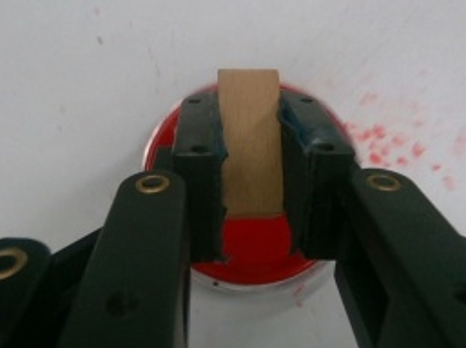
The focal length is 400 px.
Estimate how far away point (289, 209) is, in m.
0.10
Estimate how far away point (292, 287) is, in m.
0.14
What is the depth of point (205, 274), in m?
0.13
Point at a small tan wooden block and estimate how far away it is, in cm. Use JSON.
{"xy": [251, 145], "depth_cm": 10.2}
